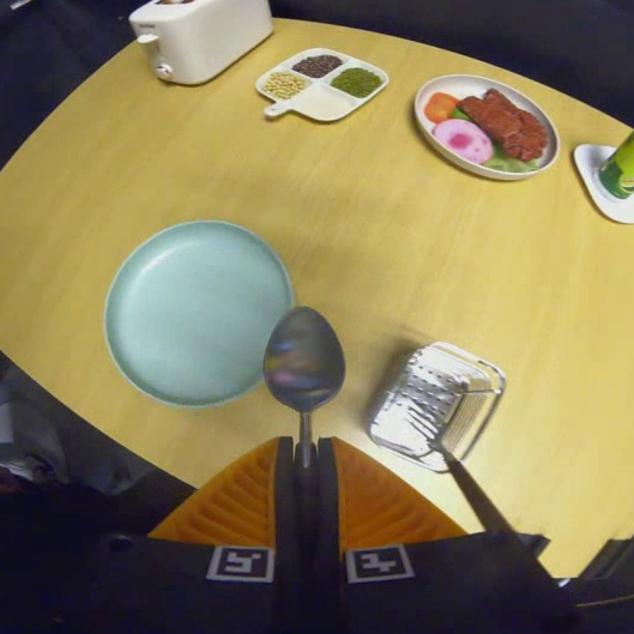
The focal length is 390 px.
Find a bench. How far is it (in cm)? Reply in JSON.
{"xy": [373, 239], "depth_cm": 41.3}
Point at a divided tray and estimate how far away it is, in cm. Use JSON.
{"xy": [321, 84], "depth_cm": 48.7}
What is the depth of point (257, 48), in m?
0.556
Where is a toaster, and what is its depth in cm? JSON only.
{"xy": [200, 25], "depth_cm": 40.9}
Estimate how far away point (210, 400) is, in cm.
35.0
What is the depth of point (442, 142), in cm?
43.9
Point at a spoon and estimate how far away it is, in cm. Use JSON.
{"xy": [303, 361], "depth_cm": 15.7}
